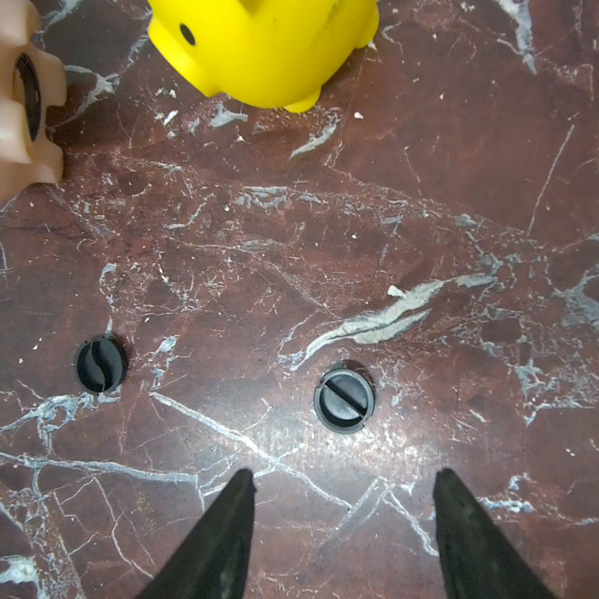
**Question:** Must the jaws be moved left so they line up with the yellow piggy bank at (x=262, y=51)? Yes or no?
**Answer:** yes

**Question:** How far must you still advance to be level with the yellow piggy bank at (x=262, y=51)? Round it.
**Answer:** 4 inches

